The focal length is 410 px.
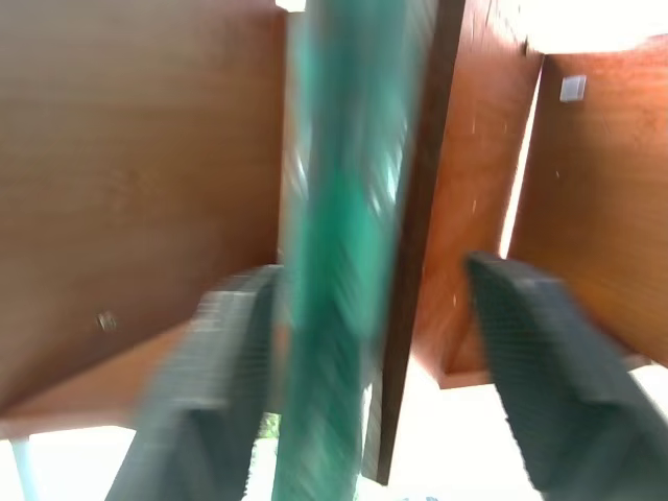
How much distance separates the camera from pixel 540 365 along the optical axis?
69mm

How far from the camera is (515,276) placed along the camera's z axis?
0.081m

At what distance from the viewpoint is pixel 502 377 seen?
83 millimetres

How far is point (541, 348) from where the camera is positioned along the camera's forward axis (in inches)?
2.70

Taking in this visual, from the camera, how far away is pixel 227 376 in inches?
2.48

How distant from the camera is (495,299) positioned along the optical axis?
85 mm

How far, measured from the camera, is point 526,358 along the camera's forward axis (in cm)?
7.3
